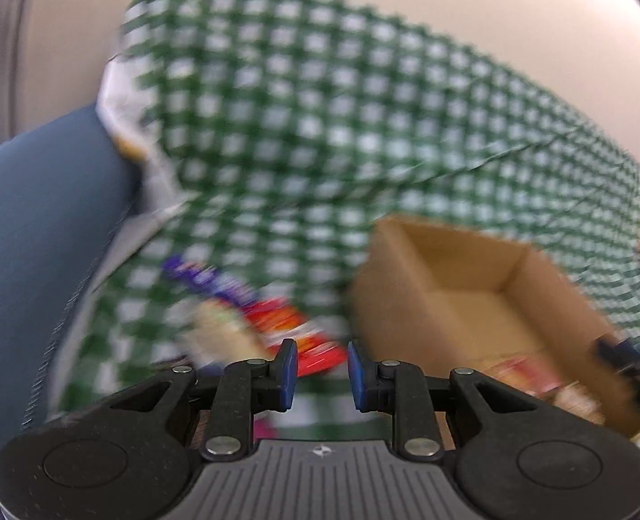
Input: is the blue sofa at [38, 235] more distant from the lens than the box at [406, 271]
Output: nope
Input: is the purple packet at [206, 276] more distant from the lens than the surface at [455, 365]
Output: yep
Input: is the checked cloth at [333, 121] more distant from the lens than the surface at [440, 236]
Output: yep
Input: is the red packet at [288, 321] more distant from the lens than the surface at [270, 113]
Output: nope
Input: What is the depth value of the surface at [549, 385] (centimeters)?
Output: 34.2
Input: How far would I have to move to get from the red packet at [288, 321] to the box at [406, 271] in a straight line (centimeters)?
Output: 14.2
